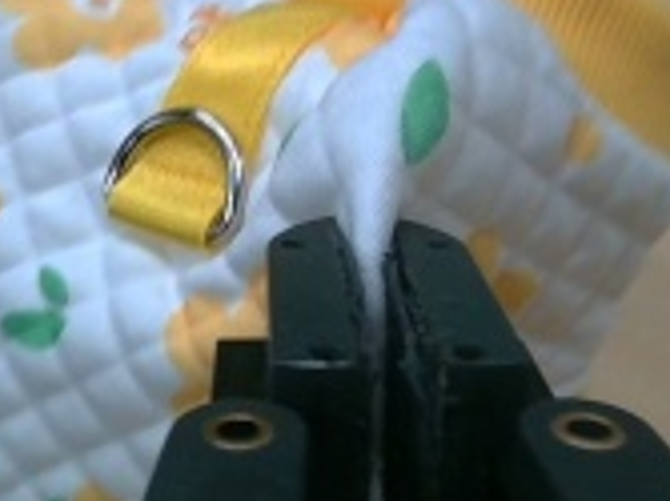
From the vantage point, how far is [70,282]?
0.132 meters

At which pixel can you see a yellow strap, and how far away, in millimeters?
(226, 98), 115 millimeters

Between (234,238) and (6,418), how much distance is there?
62 mm

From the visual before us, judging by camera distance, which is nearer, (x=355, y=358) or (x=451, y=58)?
(x=355, y=358)

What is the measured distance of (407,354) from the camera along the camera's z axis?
83 millimetres

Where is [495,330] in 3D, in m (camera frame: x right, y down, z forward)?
(0.014, 0.007, 0.077)

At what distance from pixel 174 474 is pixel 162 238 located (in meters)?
0.063

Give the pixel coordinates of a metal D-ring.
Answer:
(174, 166)

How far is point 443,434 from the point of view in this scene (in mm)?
74

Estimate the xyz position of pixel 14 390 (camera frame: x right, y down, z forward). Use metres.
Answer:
(-0.054, 0.023, 0.143)

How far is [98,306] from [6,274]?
0.083 ft

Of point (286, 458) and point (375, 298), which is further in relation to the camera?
point (375, 298)

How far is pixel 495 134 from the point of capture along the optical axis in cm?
10.5

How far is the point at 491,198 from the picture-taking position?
113 millimetres

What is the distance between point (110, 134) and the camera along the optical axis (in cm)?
13.3

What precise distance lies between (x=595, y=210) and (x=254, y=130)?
55 mm

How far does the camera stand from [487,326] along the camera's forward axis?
0.078 meters

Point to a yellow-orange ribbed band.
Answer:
(555, 6)

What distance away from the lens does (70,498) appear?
0.139 m
